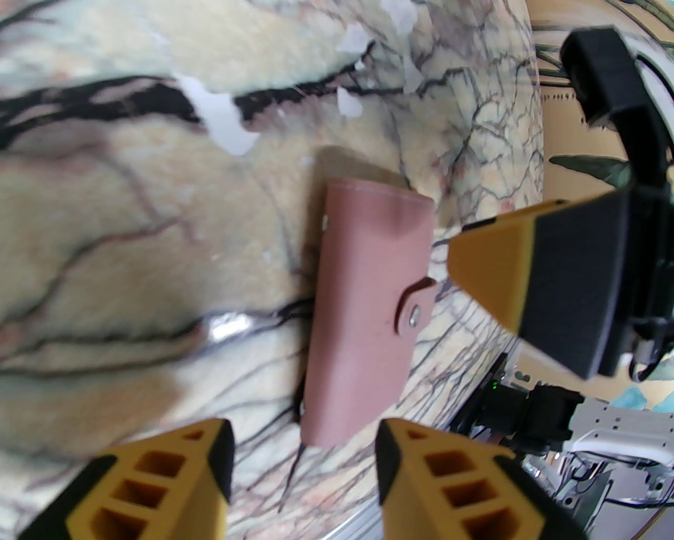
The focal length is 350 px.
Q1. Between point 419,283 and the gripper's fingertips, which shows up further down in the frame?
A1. the gripper's fingertips

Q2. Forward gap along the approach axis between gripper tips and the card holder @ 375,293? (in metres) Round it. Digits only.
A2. 0.04

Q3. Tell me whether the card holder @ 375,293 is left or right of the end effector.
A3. right

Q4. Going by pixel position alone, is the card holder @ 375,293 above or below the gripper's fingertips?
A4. above

